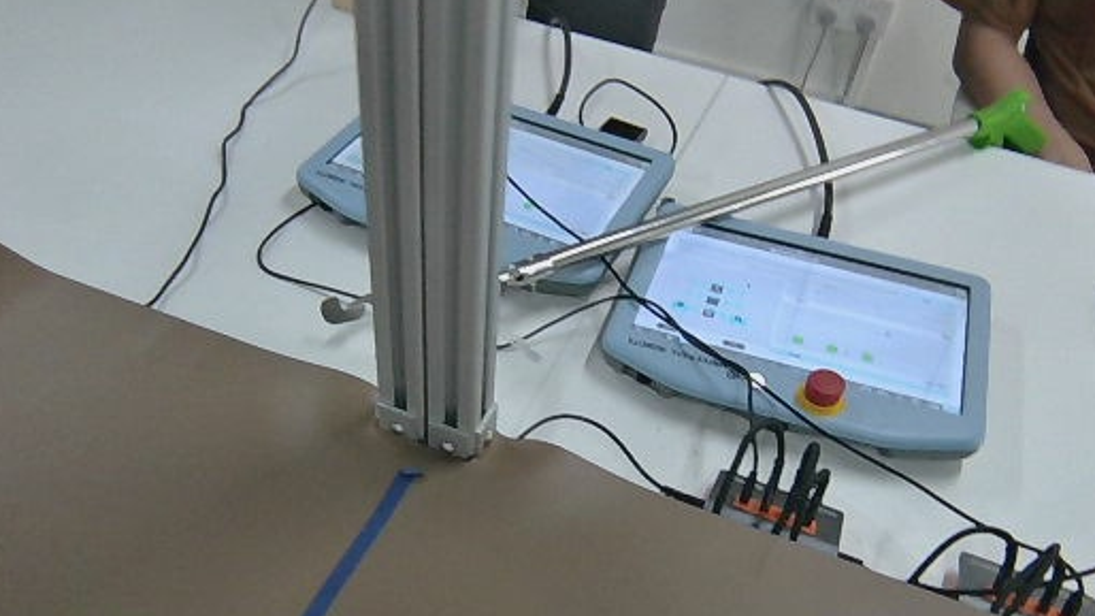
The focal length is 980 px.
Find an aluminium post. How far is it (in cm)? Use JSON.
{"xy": [431, 177], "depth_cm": 44.8}
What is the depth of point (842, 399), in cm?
74.6
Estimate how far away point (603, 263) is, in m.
0.83
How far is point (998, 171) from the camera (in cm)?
103.7
